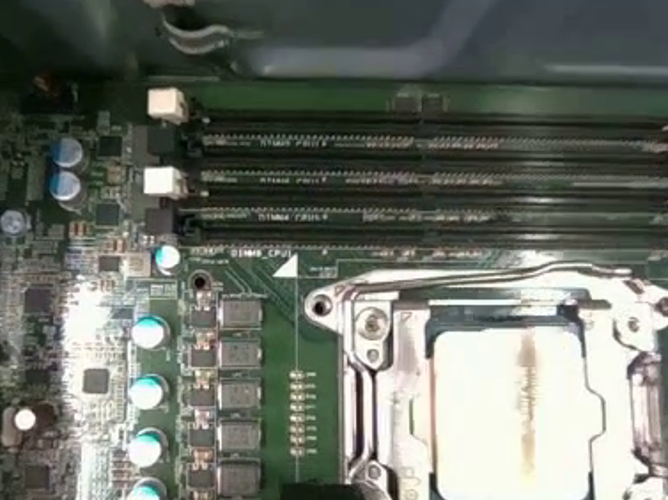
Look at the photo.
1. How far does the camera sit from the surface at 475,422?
It's 18.3 cm away.
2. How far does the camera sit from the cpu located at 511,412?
It's 18.4 cm away.
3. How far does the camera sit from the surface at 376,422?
It's 18.2 cm away.
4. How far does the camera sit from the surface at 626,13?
It's 16.9 cm away.
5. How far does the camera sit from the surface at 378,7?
It's 16.8 cm away.
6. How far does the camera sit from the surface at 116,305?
It's 18.4 cm away.
